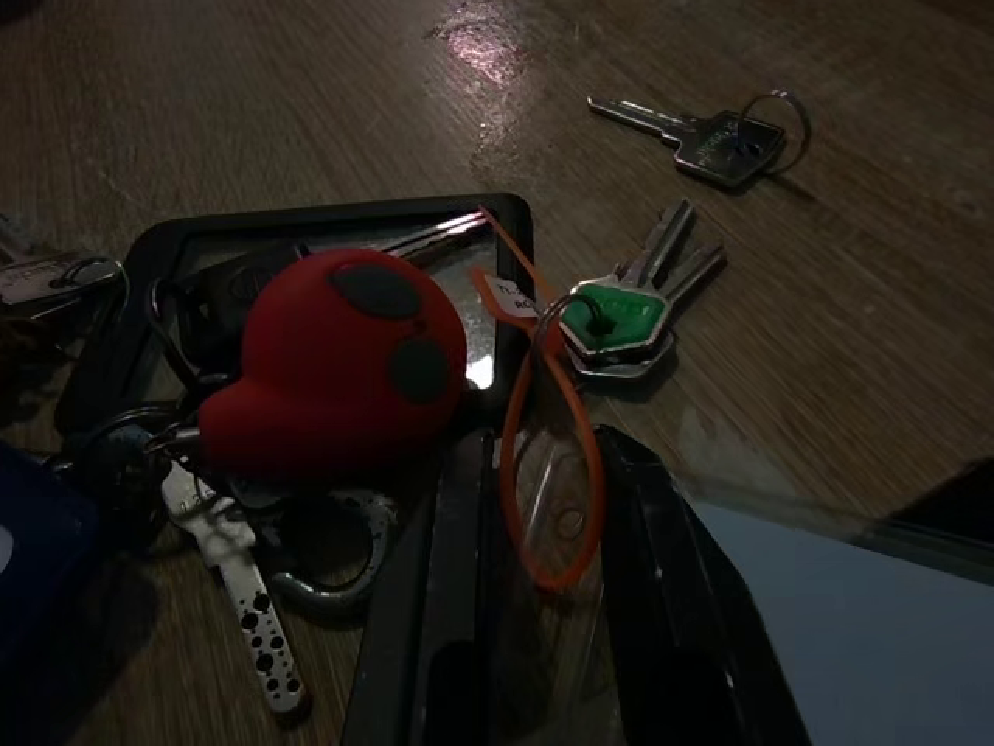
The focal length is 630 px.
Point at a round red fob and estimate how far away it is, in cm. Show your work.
Position in the image: (334, 364)
Edges: (276, 483), (412, 266)
Size in pixels = √((412 − 276)² + (483 − 266)²) = 256 px
Actual size ≈ 4.5 cm
Distance from the camera = focal length × actual size / size in pixels = 630 × 4.5 / 256 = 11.1 cm
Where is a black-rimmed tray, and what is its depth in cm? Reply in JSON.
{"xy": [311, 232], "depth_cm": 16.5}
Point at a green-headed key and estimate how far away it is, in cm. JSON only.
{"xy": [618, 317], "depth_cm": 13.3}
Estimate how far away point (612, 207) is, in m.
0.161
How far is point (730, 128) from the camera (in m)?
0.169
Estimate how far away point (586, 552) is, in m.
0.107
